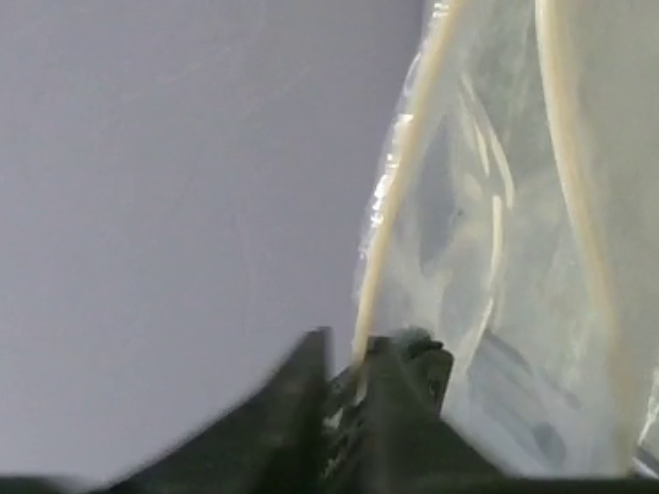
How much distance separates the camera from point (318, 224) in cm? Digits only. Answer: 55.6
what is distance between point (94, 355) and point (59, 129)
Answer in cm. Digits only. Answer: 15.5
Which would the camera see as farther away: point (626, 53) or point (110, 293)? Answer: point (110, 293)
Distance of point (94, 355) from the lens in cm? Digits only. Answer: 53.2
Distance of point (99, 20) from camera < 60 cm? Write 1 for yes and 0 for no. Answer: 1
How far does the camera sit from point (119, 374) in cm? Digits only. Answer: 54.3
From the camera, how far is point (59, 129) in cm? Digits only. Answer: 47.9
